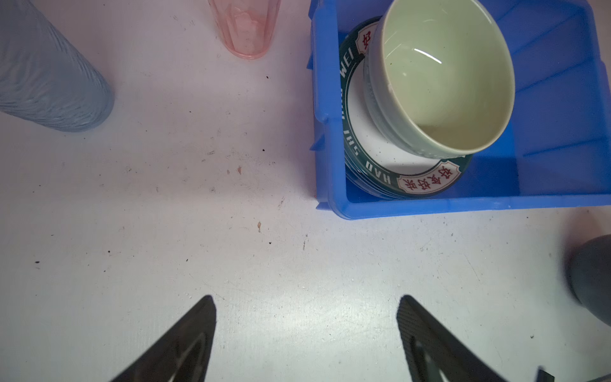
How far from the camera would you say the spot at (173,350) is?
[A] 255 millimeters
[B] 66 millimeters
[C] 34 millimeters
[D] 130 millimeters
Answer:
B
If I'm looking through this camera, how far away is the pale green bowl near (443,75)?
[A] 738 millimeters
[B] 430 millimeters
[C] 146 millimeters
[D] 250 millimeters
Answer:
D
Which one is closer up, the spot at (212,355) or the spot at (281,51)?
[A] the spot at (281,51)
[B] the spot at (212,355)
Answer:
B
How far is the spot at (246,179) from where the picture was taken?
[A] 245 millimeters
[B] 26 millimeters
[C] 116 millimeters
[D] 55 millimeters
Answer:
A
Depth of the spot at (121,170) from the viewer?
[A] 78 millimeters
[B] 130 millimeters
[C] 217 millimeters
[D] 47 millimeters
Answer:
C
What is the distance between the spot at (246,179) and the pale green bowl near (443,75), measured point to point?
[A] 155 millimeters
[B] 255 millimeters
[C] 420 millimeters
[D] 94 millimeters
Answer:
B
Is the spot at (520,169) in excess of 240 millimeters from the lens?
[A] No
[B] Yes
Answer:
B
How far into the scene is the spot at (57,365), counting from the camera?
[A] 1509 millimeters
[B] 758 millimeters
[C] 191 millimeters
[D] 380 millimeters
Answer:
C
